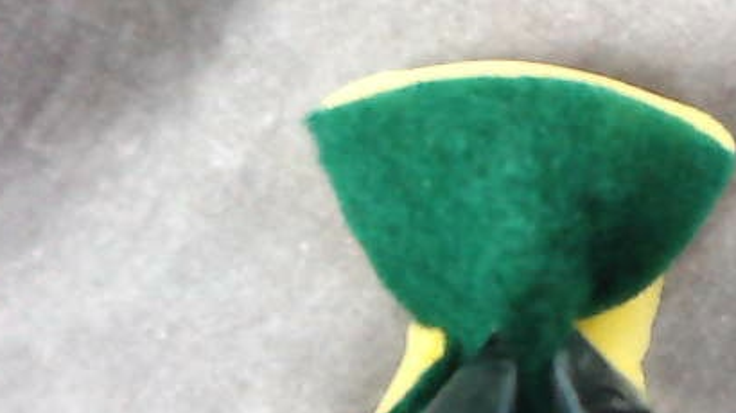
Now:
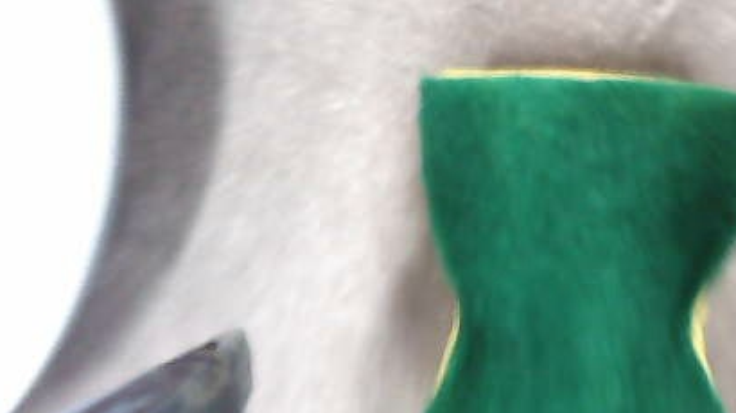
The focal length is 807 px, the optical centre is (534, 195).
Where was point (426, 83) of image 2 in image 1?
moved
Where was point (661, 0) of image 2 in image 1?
out of view
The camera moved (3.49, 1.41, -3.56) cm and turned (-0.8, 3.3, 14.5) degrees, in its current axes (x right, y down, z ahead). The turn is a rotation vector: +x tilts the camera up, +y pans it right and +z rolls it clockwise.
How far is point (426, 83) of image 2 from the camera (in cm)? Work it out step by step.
In image 1: it moved, so can't triangulate
Depth by eye: about 15.3 cm
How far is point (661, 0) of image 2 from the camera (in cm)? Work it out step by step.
In image 1: out of view, so can't triangulate
Depth by eye: about 18.4 cm
